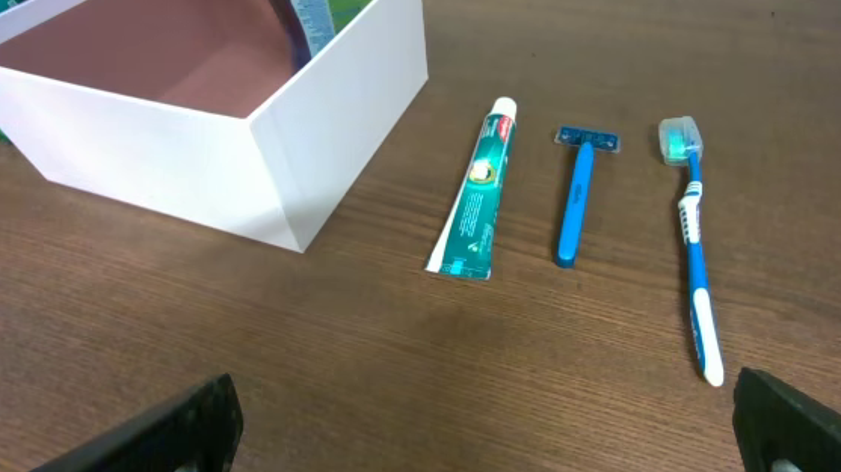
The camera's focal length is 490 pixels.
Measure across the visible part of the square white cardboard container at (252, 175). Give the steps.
Physical size ≈ 24.9 cm
Opposite edges: (61, 183), (423, 81)
Apparent size = √((423 - 61)² + (183 - 81)²) = 376 px
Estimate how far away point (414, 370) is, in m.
0.232
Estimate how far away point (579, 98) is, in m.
0.381
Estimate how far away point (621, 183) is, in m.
0.317
